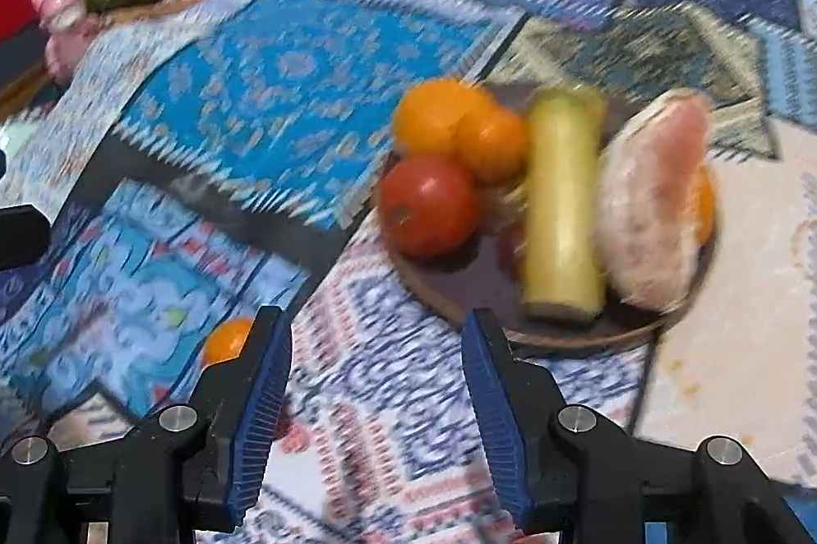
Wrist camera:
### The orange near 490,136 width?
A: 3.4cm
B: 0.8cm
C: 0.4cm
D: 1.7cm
A

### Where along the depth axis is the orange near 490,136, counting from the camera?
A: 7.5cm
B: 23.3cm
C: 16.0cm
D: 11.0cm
B

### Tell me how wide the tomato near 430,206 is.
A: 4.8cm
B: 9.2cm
A

